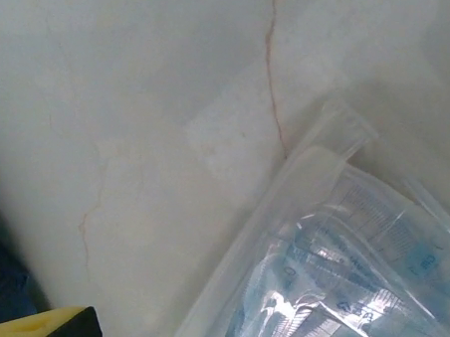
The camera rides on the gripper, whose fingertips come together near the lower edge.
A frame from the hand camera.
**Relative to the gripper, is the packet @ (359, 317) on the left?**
no

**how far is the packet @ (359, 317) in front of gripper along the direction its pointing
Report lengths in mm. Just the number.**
16

